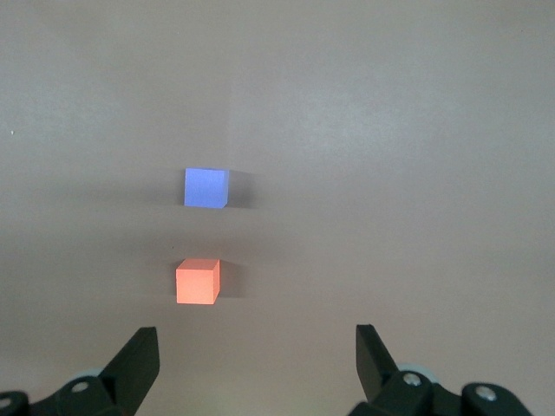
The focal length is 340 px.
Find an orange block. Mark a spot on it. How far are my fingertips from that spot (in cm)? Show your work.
Where the fingertips would meet: pixel (257, 331), depth ~ 16.4 cm
Orange block: pixel (197, 275), depth ~ 55.6 cm
Ahead = object depth - fingertip depth = 55.6 - 16.4 = 39.2 cm
Right of the fingertips ~ -12.6 cm
Down from the fingertips ~ 4.9 cm
Straight-line distance = sqrt(ahead**2 + right**2 + down**2) = sqrt(39.2**2 + (-12.6)**2 + 4.9**2) = 41.5 cm
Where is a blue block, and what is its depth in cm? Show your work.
Position in the image: (206, 185)
Edge pixels: (184, 187), (228, 188)
Apparent size = sqrt((228 - 184)**2 + (188 - 187)**2) = 44 px
Physical size ~ 6.8 cm
Depth = focal length * physical size / apparent size = 340 * 6.8 / 44 = 52.5 cm
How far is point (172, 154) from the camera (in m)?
0.576
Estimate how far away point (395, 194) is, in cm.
58.5
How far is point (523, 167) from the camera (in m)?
0.574
